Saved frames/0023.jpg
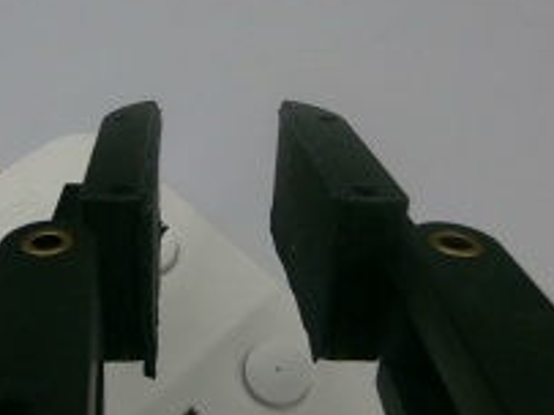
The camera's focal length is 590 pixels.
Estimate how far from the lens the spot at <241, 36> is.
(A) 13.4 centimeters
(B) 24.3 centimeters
B
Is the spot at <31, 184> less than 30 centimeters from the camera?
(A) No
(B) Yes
B
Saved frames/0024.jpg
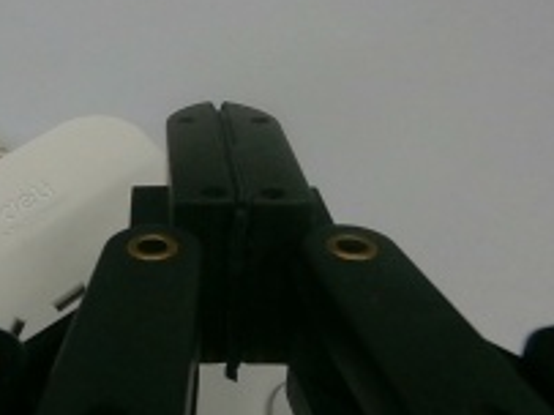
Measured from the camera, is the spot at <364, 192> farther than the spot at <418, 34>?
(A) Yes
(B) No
B
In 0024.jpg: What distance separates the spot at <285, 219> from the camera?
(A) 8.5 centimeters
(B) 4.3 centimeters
A
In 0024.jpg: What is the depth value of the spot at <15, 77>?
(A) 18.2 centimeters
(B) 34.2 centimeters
A
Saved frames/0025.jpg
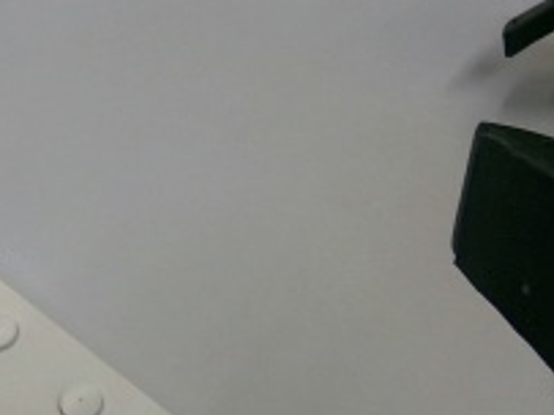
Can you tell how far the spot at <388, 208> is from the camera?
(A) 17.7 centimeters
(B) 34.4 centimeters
B
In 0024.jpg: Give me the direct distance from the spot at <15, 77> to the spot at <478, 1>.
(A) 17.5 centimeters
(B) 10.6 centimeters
A
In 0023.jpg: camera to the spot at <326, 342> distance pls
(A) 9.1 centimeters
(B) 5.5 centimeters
A
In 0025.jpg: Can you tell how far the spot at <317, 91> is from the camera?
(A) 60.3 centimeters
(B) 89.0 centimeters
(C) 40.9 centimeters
C
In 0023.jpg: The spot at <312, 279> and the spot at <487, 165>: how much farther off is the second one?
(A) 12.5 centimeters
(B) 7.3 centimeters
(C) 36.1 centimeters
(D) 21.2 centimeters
A
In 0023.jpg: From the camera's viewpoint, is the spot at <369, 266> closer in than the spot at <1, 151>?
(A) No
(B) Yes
B
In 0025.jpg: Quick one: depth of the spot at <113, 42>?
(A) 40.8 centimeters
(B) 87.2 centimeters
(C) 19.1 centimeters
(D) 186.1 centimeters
A
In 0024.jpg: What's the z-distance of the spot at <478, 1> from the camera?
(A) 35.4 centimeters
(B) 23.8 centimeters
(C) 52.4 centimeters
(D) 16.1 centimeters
B
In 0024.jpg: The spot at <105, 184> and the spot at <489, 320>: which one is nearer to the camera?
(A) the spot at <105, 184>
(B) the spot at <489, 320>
A
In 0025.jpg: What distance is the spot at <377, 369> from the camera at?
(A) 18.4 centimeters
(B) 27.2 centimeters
B
